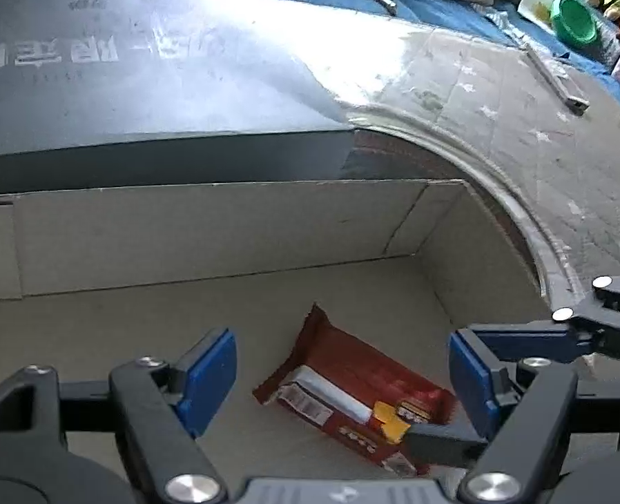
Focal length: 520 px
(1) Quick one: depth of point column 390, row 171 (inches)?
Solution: 15.6 inches
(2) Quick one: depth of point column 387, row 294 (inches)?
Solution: 12.1 inches
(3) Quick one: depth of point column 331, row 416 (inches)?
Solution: 8.8 inches
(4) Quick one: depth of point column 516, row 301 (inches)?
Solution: 10.5 inches
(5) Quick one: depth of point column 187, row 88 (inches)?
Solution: 10.2 inches
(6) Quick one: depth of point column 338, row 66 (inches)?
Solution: 18.8 inches
